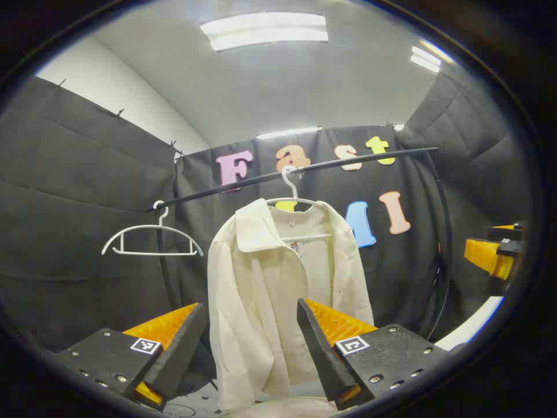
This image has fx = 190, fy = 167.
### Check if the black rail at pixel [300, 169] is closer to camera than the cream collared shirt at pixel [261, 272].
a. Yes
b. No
b

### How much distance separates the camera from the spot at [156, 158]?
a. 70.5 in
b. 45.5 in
b

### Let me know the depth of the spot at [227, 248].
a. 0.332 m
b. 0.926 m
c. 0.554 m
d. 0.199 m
a

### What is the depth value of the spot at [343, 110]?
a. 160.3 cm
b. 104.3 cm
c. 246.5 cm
c

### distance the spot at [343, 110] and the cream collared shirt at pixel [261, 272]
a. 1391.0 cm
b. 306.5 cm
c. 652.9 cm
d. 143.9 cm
b

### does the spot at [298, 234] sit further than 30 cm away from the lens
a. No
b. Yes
b

